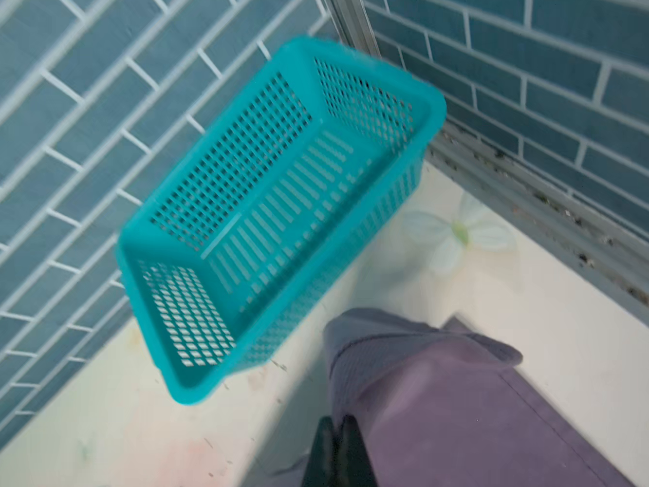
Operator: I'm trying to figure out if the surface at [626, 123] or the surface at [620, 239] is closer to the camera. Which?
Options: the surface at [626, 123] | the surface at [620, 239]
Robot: the surface at [626, 123]
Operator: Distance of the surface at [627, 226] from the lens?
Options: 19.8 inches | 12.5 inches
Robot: 12.5 inches
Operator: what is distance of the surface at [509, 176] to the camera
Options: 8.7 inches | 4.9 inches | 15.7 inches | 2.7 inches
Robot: 15.7 inches
